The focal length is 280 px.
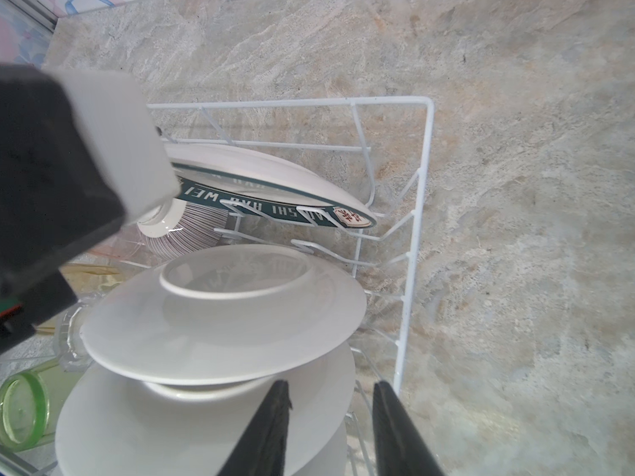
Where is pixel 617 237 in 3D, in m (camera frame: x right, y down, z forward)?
(0.250, -0.001, 0.225)

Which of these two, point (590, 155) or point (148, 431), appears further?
point (590, 155)

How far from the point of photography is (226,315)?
16.9 cm

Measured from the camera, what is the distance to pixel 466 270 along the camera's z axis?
26.2 centimetres

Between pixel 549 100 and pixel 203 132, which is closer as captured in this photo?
pixel 549 100

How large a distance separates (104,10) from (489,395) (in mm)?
843

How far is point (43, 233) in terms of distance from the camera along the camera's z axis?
52 mm

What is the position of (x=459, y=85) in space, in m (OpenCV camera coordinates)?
(0.153, -0.154, 0.297)

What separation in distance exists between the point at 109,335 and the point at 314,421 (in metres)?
0.125

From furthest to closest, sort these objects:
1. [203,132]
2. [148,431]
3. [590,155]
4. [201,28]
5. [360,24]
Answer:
[201,28], [203,132], [360,24], [590,155], [148,431]

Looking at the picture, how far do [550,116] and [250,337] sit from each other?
12.63 inches

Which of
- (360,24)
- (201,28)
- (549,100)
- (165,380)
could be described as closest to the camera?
(165,380)

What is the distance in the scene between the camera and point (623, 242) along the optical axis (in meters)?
0.223

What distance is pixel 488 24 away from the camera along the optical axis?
298mm

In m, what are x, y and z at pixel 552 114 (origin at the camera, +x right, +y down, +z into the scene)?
(0.224, -0.110, 0.259)

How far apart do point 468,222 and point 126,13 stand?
26.61 inches

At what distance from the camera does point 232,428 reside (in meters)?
0.162

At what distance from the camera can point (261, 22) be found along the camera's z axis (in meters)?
0.414

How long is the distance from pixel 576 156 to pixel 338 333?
0.264m

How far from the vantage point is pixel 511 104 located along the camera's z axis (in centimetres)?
27.4

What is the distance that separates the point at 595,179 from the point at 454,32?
20.3 cm

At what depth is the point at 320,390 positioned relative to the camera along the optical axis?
188 mm

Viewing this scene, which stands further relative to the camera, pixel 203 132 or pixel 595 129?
pixel 203 132
